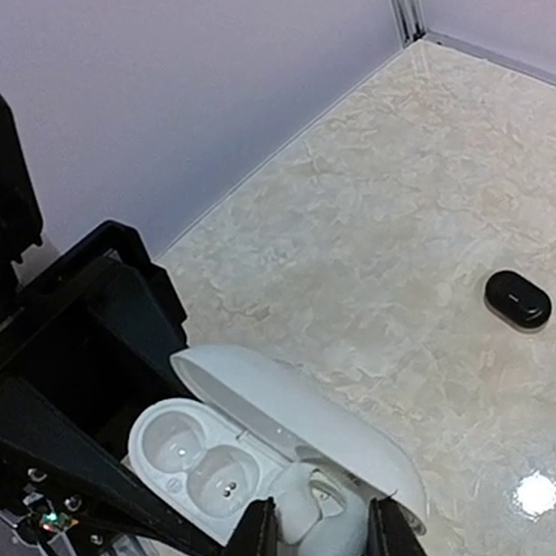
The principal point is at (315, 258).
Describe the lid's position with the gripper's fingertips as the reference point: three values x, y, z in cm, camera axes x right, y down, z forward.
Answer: (-1.6, -2.7, 1.0)
